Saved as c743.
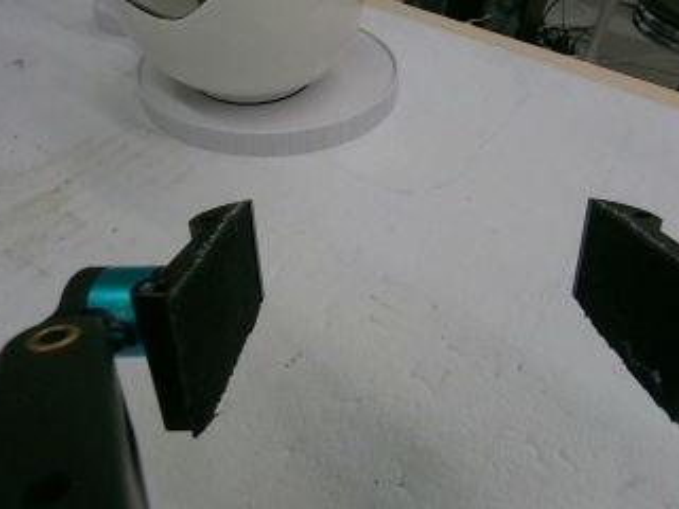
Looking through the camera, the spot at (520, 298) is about 192 mm away.
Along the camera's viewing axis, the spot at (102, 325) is 74 mm out.
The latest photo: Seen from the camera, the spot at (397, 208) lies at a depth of 231 mm.
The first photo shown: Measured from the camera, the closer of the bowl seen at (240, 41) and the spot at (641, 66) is the bowl seen at (240, 41).
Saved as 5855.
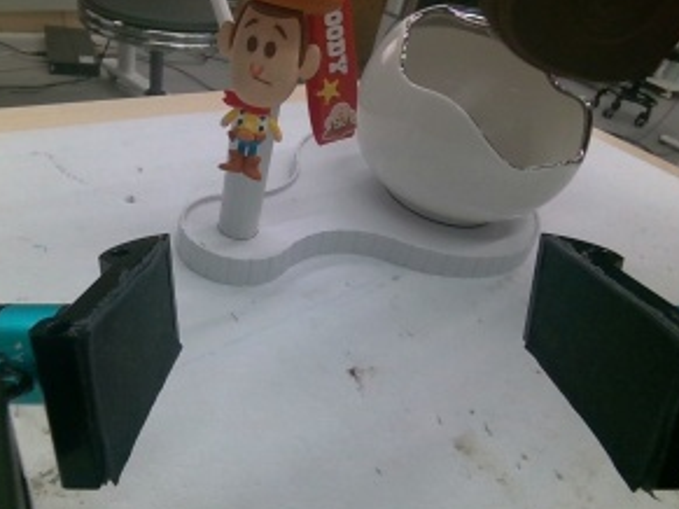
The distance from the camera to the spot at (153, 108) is 387 mm.
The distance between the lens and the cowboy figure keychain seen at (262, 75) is 168 mm.
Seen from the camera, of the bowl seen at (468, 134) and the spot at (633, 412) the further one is the bowl seen at (468, 134).
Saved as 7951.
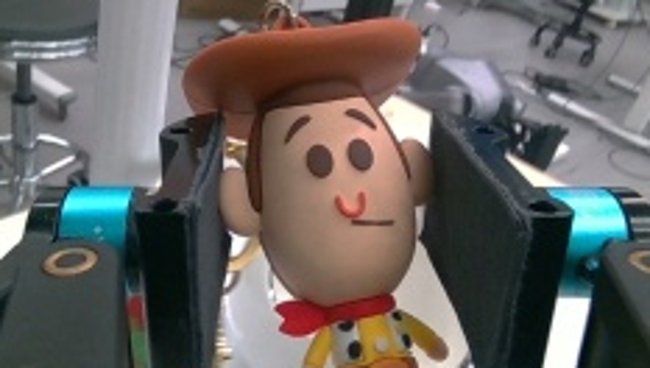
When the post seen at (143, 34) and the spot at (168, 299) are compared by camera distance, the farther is the post seen at (143, 34).
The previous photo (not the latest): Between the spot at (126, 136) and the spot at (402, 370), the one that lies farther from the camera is the spot at (126, 136).
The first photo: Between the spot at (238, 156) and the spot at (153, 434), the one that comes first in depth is the spot at (153, 434).
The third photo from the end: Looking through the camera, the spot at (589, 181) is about 246 mm away.
